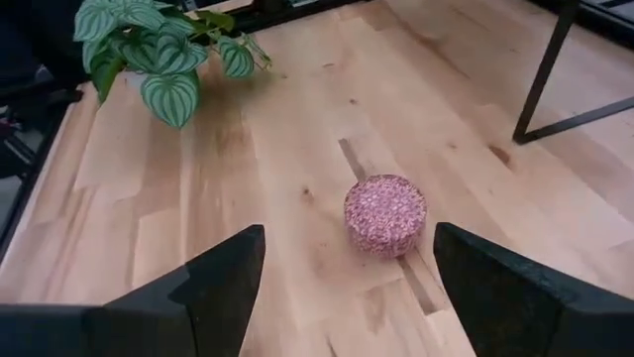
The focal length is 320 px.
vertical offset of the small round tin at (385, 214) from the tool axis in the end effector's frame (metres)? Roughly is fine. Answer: Down by 0.05 m
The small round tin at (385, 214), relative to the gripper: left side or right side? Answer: Right
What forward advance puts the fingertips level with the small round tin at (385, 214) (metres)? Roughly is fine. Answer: 0.12 m
